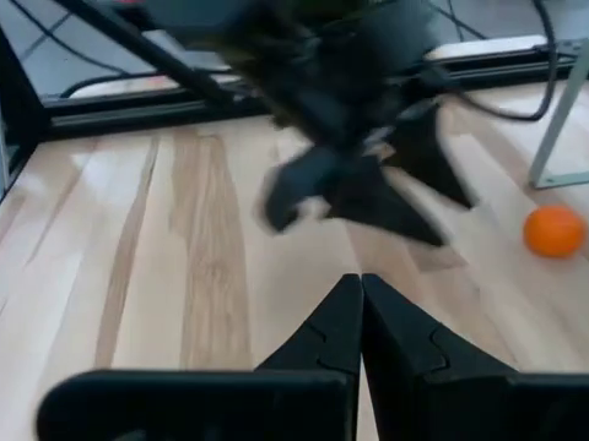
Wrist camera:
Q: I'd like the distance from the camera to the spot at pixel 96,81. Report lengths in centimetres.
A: Looks like 59.1 centimetres.
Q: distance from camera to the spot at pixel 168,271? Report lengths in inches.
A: It's 12.7 inches away.
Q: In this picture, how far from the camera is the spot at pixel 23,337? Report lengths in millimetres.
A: About 285 millimetres from the camera.
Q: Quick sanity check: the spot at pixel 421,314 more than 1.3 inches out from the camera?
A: yes
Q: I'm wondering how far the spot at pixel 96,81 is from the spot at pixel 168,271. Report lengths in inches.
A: The distance is about 16.0 inches.
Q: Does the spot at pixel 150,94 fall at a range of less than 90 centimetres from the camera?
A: yes
